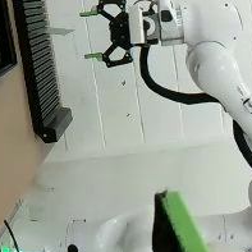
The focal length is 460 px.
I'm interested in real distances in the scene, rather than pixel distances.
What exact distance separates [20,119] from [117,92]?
1318mm

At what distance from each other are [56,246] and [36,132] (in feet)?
1.072

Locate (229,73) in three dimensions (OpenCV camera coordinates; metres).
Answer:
(0.201, -0.097, 0.877)

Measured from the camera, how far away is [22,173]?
85.8 cm

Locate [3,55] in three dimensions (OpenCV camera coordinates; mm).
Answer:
(-210, -120, 770)

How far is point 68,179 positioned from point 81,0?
86.7 centimetres

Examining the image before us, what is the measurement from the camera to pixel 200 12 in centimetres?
92.5

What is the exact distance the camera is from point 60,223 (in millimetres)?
1161

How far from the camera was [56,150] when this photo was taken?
227.6 cm

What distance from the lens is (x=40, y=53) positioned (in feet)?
3.218

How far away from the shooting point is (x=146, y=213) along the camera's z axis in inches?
45.93

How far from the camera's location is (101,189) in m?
2.258

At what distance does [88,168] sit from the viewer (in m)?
2.242

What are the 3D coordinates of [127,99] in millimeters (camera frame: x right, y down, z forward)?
(7, -125, 2177)

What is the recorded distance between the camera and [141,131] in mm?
2214
